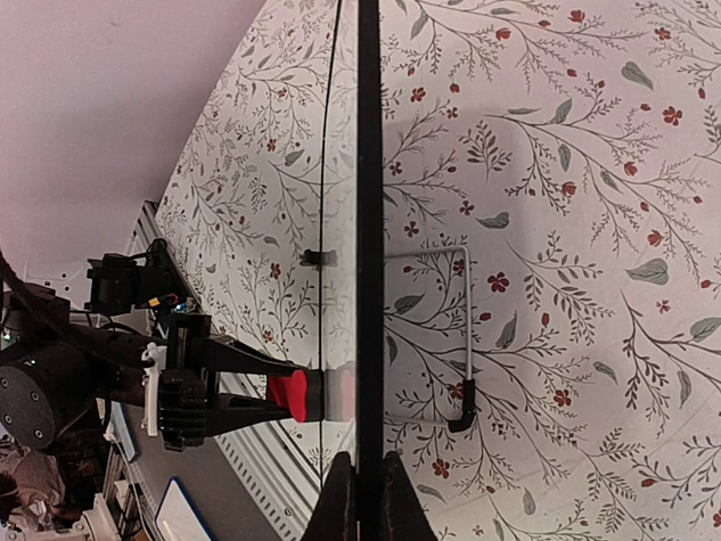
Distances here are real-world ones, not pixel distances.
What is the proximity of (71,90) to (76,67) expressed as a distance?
0.041 metres

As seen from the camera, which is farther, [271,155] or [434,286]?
[271,155]

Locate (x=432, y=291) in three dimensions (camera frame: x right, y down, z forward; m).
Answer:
(0.061, 0.018, 0.328)

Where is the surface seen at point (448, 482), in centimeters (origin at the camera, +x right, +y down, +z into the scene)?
(7.6, 18.5, 30.0)

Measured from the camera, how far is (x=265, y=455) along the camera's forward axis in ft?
1.413

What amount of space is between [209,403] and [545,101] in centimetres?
36.0

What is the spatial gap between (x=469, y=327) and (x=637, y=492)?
0.197 meters

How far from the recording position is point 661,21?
0.702 feet

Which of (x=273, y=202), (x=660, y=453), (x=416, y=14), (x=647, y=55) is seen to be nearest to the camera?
(x=660, y=453)

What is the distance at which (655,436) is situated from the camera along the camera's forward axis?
20.9 cm

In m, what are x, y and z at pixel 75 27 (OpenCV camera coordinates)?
(-0.441, -0.373, 0.405)

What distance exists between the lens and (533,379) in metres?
0.271

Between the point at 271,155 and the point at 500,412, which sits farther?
the point at 271,155

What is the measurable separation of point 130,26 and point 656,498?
862 millimetres

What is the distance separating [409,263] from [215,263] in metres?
0.300

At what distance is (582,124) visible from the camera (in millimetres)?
261

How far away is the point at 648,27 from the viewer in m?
0.221

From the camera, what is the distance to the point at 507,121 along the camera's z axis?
0.298 m

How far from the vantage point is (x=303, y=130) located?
438mm

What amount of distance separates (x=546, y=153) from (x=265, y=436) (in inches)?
16.71

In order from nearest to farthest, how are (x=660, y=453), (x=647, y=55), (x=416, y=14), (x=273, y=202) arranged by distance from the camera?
(x=660, y=453) < (x=647, y=55) < (x=416, y=14) < (x=273, y=202)

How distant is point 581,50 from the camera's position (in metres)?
0.259

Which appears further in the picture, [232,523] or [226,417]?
[232,523]
